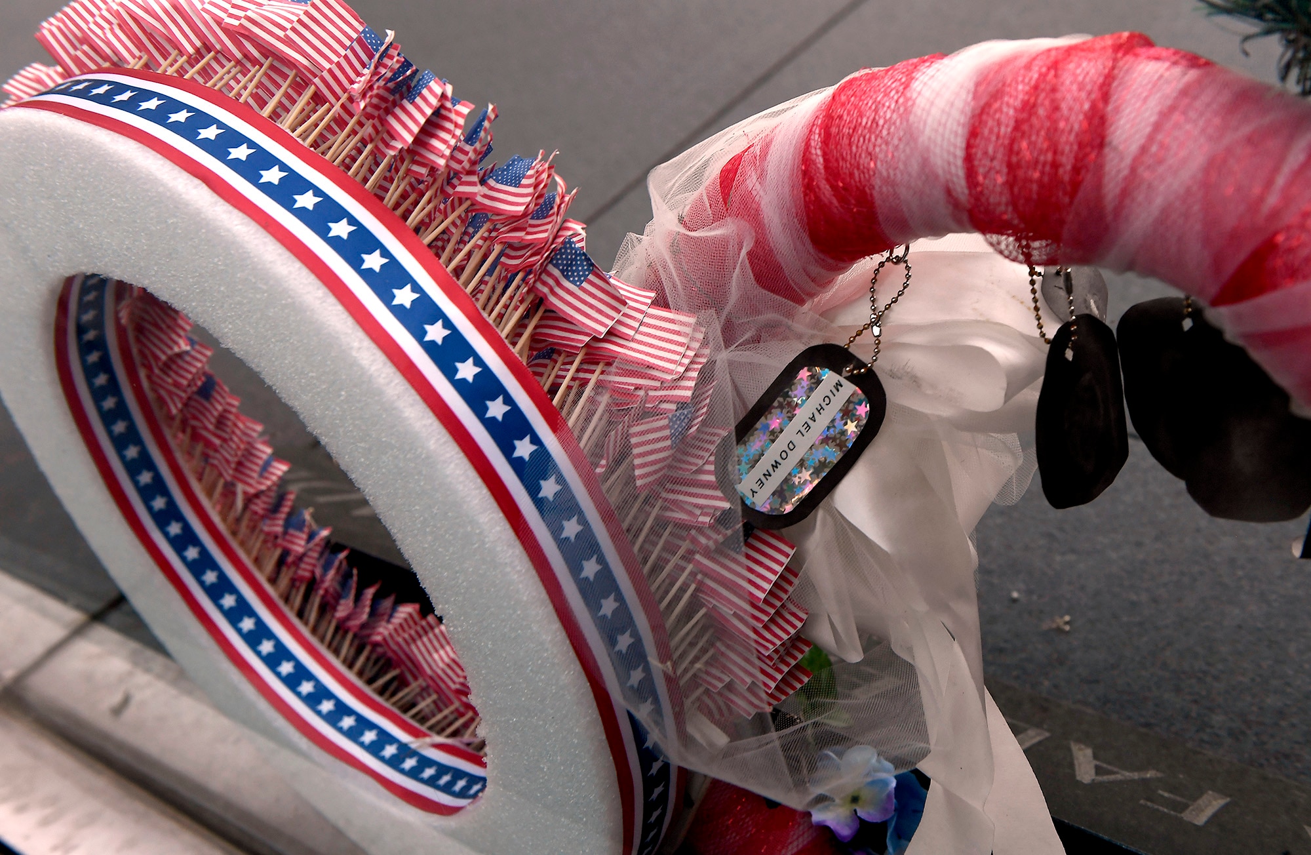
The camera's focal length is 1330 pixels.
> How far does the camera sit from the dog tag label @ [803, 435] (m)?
0.372 m.
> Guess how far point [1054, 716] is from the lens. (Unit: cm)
51.1 cm.
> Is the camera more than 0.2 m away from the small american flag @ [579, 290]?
Yep.
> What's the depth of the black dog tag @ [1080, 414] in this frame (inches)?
12.8 in.
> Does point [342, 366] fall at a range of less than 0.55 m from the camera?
Yep.
